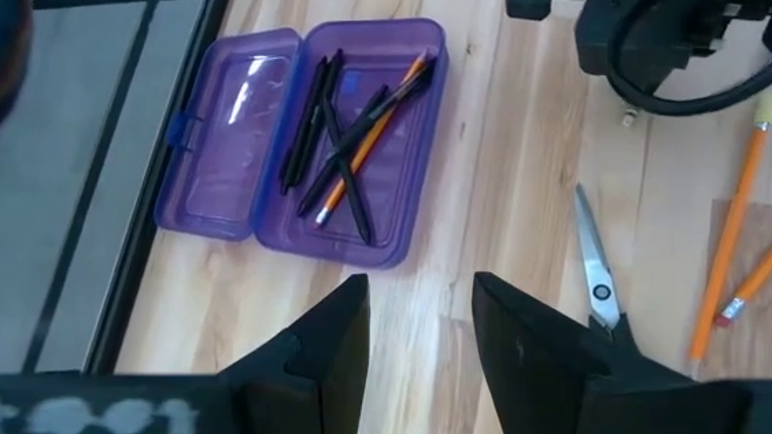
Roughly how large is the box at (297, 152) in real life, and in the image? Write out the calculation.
Actual size ≈ 21.4 cm
Opposite edges: (278, 250), (322, 24)
Size in pixels = √((322 − 278)² + (250 − 24)²) = 230 px
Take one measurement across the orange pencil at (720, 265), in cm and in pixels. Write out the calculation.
Actual size ≈ 19.2 cm
Opposite edges: (691, 365), (771, 96)
Size in pixels = √((771 − 691)² + (365 − 96)²) = 281 px
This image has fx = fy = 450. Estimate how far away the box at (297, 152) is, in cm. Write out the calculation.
Distance from the camera = focal length × actual size / size in pixels = 450 × 21.4 / 230 = 41.9 cm
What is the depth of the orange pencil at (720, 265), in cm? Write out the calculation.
Distance from the camera = focal length × actual size / size in pixels = 450 × 19.2 / 281 = 30.7 cm
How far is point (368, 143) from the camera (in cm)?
39.3
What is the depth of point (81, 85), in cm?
198.5
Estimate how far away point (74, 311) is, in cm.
166.3
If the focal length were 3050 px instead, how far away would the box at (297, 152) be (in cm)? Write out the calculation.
Distance from the camera = focal length × actual size / size in pixels = 3050 × 21.4 / 230 = 283.8 cm
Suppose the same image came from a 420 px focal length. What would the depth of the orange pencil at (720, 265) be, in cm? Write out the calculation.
Distance from the camera = focal length × actual size / size in pixels = 420 × 19.2 / 281 = 28.7 cm
